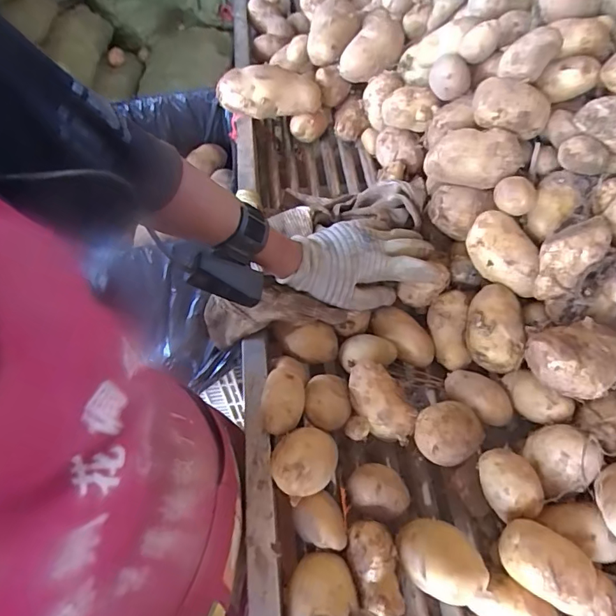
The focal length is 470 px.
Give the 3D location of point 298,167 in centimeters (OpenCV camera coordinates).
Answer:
(-1.5, -23.5, 79.1)

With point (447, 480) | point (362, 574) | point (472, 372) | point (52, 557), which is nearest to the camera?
point (52, 557)

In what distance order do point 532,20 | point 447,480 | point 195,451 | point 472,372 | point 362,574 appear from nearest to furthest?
1. point 195,451
2. point 362,574
3. point 447,480
4. point 472,372
5. point 532,20

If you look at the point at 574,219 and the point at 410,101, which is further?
the point at 410,101

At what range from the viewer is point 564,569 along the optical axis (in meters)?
0.359

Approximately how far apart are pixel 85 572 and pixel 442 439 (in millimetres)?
312

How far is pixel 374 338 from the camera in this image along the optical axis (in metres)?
0.521

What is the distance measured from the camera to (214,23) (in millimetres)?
2188

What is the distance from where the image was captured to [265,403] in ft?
1.431

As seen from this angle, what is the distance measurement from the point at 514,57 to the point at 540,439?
0.413 metres

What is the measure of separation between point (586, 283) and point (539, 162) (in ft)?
0.531

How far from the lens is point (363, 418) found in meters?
0.460

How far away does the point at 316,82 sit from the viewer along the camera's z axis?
28.91 inches

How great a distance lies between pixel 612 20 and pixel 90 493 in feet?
2.358

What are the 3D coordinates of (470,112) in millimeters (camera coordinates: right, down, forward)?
(193, -232, 561)

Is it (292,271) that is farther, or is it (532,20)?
(532,20)

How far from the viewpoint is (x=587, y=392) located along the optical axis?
16.36 inches

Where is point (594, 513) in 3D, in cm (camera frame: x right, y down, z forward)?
(24.5, 17.5, 40.5)

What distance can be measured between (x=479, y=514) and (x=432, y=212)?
0.336m

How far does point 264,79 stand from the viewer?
69.7 cm

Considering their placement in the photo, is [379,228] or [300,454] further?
[379,228]

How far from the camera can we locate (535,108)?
1.701 feet

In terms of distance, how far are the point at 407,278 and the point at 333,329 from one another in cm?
10.0
